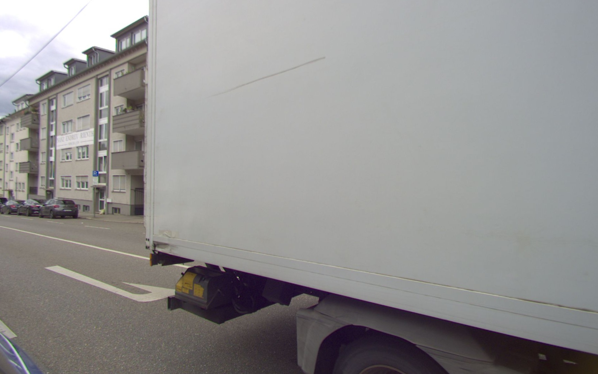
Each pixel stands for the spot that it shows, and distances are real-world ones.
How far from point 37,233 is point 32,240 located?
9.72 feet

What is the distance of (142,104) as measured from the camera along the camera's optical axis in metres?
2.91

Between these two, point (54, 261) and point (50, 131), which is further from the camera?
point (50, 131)

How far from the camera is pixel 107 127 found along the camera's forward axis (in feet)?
96.6

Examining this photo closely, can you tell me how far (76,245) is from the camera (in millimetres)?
9537

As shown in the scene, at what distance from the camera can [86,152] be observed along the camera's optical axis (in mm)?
30312

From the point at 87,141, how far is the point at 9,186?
2768 centimetres

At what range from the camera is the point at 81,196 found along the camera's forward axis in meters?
30.4

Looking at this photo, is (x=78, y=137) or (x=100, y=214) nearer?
(x=100, y=214)

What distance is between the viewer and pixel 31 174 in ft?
124

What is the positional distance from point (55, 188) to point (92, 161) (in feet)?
31.5

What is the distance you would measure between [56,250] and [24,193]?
43.3 metres

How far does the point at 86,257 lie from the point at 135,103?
6521 millimetres

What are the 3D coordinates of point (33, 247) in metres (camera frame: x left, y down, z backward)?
(7.93, 1.70, -9.28)

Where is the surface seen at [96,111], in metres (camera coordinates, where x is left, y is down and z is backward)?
(18.61, -6.49, -28.73)

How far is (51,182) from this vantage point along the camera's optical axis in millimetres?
36181

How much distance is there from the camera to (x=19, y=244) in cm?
999

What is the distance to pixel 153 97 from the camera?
2788 millimetres

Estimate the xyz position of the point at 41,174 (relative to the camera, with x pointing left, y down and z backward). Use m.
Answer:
(30.60, -1.38, -37.10)

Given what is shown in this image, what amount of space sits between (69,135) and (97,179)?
11792 mm

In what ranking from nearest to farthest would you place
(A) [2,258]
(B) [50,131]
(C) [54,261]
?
(C) [54,261] → (A) [2,258] → (B) [50,131]

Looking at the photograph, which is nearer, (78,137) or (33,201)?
(78,137)

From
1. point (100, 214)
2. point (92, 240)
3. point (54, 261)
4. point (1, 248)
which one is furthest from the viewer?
point (100, 214)
